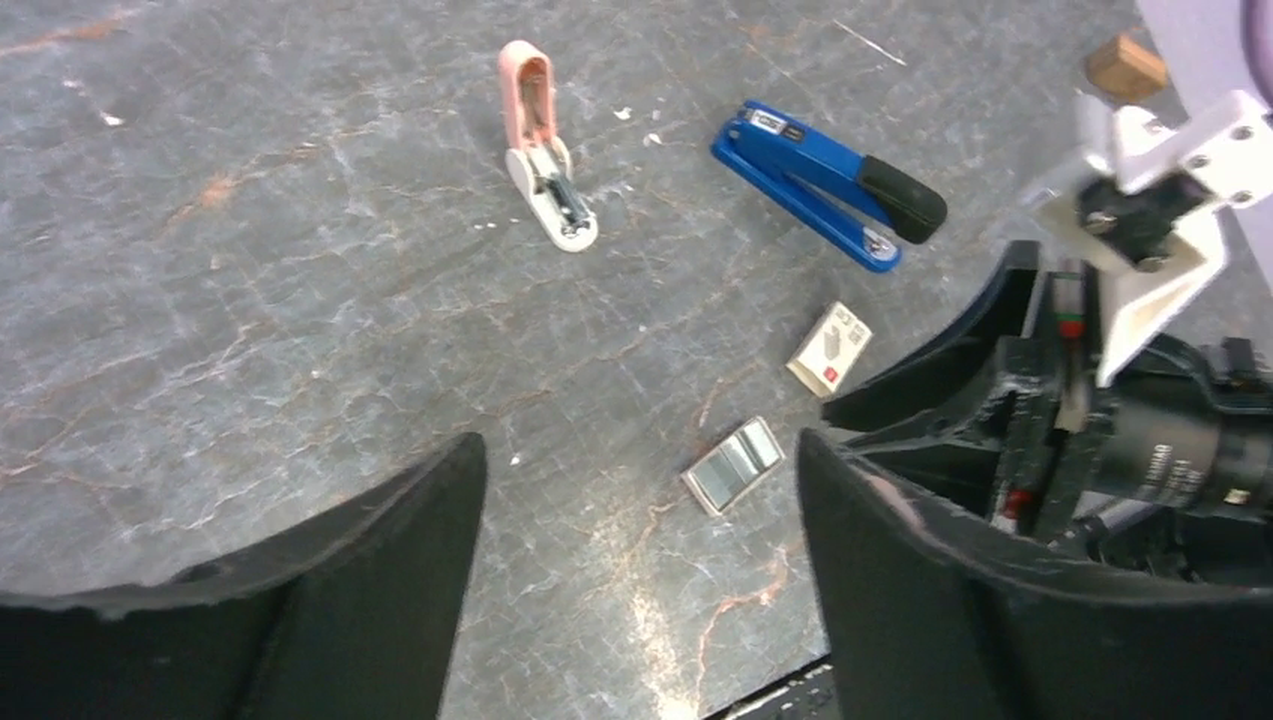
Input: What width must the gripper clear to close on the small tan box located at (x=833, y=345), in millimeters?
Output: My estimate is 32mm.
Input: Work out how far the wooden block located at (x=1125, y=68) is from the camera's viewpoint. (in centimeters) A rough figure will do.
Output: It's 57cm away.
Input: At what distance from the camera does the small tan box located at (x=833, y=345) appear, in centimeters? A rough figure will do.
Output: Approximately 40cm.
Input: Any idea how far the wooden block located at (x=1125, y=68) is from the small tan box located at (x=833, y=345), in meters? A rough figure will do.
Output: 0.43m or so.
